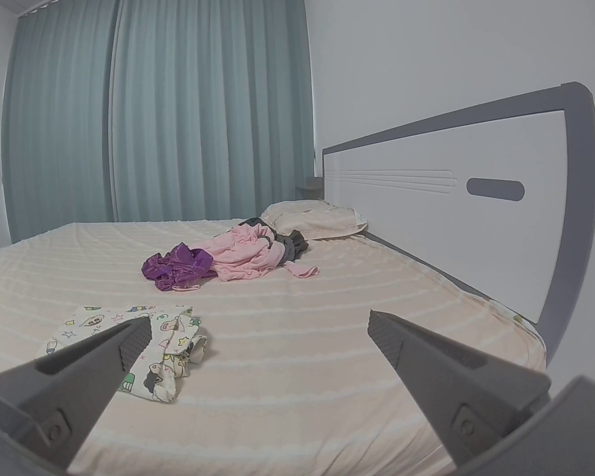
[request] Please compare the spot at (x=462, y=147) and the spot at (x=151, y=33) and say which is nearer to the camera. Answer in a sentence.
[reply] The closer one is the spot at (x=462, y=147).
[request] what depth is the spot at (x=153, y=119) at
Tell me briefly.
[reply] Estimated at 145 centimeters.
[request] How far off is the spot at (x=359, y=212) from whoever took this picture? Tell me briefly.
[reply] Depth: 111 centimeters.
